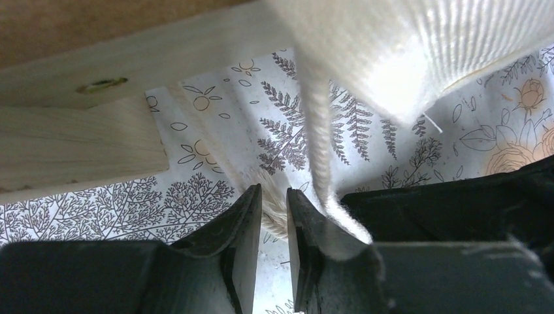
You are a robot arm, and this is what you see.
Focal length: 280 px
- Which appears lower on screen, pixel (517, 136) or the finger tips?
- The finger tips.
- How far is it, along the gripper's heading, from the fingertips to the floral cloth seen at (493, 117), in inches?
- Approx. 2.2 in.
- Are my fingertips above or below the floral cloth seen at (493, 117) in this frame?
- Below.
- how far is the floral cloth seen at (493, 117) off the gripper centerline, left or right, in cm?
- Right 14.1 cm.
